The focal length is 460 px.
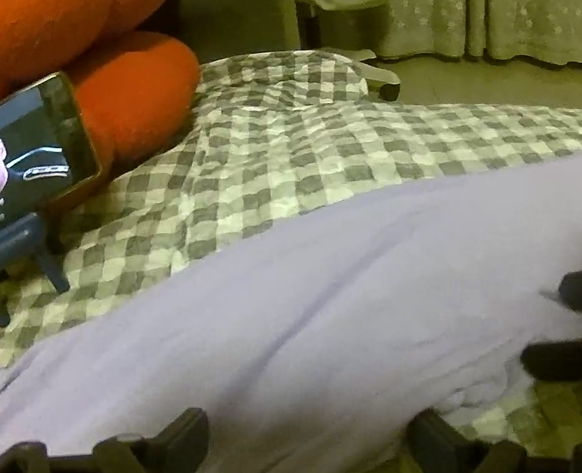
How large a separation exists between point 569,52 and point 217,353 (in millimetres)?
2020

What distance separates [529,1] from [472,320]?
1.868 m

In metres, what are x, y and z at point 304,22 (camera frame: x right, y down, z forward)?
(0.039, -0.743, 1.456)

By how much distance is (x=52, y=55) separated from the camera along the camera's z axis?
1.066ft

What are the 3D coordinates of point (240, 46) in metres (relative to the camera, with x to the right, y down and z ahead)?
(-0.066, -0.252, 0.564)

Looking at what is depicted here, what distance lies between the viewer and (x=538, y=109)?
0.397m

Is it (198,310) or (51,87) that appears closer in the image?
(198,310)

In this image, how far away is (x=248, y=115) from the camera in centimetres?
43.6

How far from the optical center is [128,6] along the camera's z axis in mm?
363

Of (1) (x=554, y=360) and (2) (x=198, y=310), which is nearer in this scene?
(1) (x=554, y=360)

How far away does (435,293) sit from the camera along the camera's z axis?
0.671 feet

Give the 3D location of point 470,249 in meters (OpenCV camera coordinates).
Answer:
(0.093, 0.005, 0.226)

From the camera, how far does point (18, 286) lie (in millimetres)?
292

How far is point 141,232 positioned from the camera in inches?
11.89

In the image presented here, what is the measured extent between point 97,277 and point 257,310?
0.137m

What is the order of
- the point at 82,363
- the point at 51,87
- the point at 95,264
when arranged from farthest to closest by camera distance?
the point at 95,264
the point at 51,87
the point at 82,363

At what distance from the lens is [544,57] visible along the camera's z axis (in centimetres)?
161.5

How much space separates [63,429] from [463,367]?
0.181 metres

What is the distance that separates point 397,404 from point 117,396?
12.4 cm

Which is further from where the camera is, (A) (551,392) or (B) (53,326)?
(B) (53,326)

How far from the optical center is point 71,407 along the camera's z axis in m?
0.191

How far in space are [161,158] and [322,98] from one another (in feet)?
0.841

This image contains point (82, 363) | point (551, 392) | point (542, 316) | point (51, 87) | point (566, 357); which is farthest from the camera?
point (51, 87)
